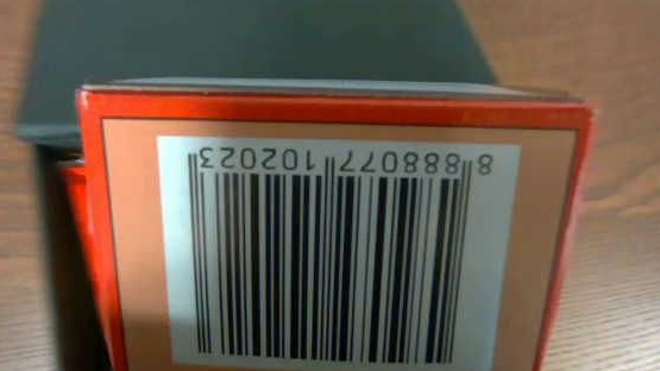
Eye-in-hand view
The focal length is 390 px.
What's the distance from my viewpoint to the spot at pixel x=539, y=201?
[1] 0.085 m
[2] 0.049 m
[2] 0.049 m
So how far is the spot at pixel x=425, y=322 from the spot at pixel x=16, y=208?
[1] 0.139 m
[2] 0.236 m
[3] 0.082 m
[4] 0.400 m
[2] 0.236 m
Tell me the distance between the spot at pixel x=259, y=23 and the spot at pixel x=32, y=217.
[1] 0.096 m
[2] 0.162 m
[2] 0.162 m
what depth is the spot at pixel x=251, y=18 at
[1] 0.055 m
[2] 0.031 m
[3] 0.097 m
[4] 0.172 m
[4] 0.172 m
